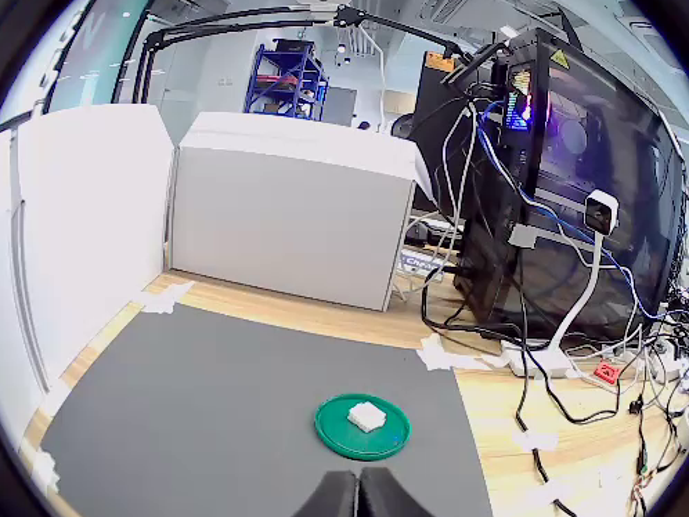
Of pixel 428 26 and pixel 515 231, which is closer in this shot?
pixel 515 231

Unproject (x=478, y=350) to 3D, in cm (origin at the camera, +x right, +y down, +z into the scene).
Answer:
(17.7, 12.3, 48.7)

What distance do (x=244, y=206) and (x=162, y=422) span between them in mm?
330

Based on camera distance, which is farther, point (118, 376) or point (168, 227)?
point (168, 227)

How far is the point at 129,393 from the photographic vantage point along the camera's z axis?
0.284 metres

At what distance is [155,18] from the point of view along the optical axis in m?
2.290

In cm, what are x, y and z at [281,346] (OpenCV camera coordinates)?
(-7.1, 9.8, 43.1)

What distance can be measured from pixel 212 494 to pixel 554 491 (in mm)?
293

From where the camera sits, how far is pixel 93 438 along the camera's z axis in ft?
0.670

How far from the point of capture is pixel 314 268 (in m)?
0.546

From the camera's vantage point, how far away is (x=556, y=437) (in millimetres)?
309

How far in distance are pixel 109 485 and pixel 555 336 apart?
1.836 ft

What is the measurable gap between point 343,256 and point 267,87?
13.380 feet

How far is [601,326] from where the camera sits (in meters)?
0.521

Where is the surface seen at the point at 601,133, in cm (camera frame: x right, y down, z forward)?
(38.2, -19.1, 41.4)

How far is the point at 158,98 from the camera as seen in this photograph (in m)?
3.129

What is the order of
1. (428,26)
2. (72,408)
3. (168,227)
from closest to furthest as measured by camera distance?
(72,408), (168,227), (428,26)

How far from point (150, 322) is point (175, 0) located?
3630 mm

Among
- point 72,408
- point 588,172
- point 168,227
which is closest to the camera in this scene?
point 72,408

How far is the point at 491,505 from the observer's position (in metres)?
0.227

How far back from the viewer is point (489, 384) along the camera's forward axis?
410 mm

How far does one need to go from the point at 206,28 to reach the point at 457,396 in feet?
2.033

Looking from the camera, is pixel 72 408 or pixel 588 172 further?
pixel 588 172
